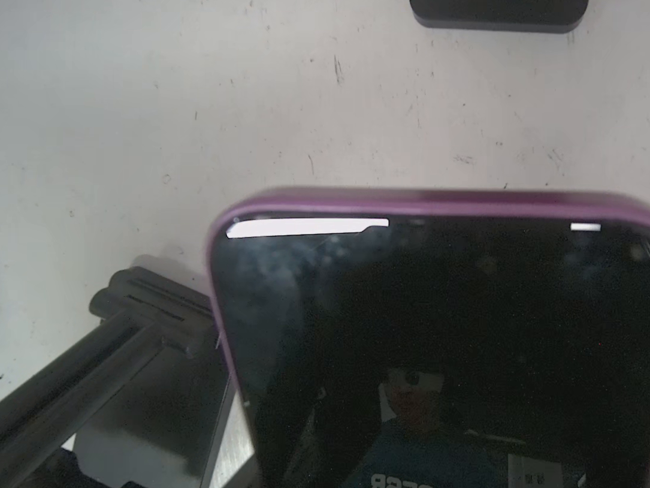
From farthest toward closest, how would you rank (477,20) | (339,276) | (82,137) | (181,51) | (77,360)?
(82,137), (181,51), (77,360), (477,20), (339,276)

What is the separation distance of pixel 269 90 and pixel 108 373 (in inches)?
4.84

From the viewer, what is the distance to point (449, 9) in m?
0.152

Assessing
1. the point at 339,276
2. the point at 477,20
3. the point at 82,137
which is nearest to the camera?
the point at 339,276

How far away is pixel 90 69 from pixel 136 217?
68mm

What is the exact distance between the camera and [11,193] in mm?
248

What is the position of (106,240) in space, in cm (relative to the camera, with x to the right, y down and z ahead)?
(-10.1, -0.1, 23.1)

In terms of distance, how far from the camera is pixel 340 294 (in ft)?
0.218

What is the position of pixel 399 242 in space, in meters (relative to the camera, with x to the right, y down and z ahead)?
(0.012, 0.000, 0.059)

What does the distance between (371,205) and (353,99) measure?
0.128 metres

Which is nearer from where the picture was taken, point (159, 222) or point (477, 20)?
point (477, 20)

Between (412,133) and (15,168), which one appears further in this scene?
(15,168)

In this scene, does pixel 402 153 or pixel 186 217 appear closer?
pixel 402 153

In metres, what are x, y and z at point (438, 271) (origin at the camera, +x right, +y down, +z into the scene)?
(0.018, 0.004, 0.059)

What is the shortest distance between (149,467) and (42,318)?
9.0cm

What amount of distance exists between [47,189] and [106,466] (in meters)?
0.132

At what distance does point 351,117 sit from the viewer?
17.7 cm

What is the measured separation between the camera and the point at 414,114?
16.6 cm

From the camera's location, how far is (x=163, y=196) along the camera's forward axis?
0.711 feet

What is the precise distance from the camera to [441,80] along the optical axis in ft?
0.527

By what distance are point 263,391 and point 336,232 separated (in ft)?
0.109

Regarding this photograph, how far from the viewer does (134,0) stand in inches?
8.28

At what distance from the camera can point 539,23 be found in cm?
13.9
